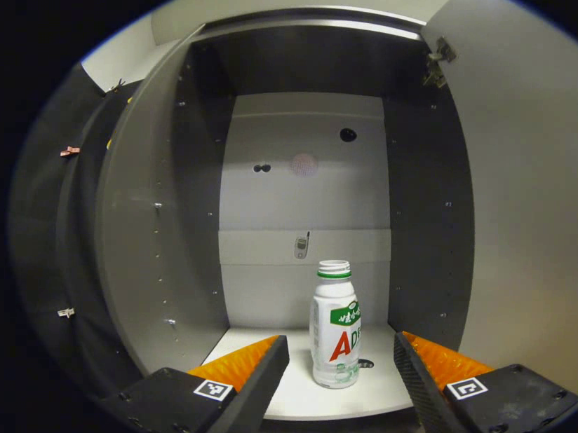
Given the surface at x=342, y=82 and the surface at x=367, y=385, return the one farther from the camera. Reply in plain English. The surface at x=342, y=82 lies farther out.
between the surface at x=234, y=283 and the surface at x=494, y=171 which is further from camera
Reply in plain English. My answer is the surface at x=234, y=283.
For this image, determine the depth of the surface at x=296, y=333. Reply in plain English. It's roughly 39.5 centimeters from the lens.
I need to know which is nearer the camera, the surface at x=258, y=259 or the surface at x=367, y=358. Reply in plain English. The surface at x=367, y=358 is nearer the lens.
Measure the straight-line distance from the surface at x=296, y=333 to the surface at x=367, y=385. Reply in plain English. Around 21.6 centimeters, point to point.
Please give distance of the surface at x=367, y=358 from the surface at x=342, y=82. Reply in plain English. Roughly 60.3 centimeters in a straight line.
